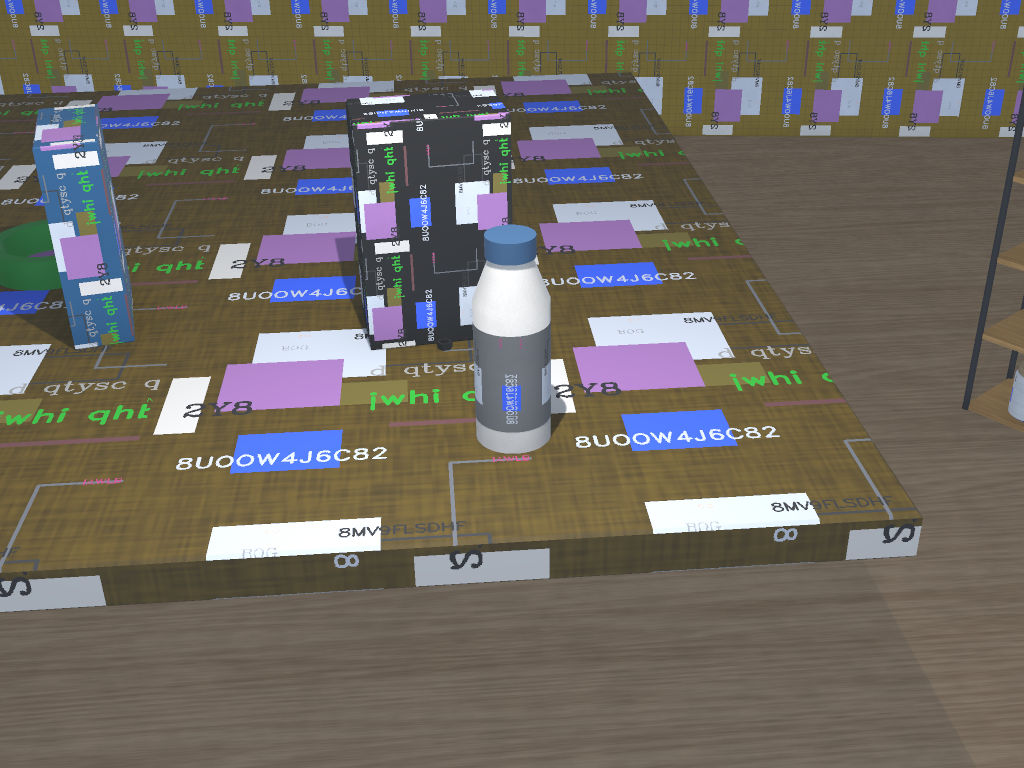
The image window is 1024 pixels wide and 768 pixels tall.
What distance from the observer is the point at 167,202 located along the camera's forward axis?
1.123 meters

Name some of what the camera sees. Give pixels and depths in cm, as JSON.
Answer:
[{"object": "box", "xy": [84, 224], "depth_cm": 81.8}]

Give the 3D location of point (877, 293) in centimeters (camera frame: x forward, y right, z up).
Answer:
(296.9, 90.7, 22.4)

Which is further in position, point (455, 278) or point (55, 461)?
point (455, 278)

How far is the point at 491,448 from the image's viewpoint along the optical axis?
0.730 m

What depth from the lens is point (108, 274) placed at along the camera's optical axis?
83.9 centimetres

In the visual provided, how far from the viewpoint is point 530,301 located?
0.684 metres

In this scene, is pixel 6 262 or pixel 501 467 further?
pixel 6 262

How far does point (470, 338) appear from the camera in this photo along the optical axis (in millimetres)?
861

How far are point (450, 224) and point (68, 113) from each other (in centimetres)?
29.0

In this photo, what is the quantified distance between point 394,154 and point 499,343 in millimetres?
173

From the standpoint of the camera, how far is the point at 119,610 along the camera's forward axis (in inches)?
76.54

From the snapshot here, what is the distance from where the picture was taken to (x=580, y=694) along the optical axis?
69.28 inches

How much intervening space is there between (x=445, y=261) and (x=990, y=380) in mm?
2049

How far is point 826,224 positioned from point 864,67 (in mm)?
883

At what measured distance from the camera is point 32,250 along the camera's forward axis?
1.014 m

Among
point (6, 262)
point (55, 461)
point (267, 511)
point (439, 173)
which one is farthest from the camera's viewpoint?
point (6, 262)

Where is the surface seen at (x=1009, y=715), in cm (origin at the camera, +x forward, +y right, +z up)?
(170.9, 71.0, -47.3)
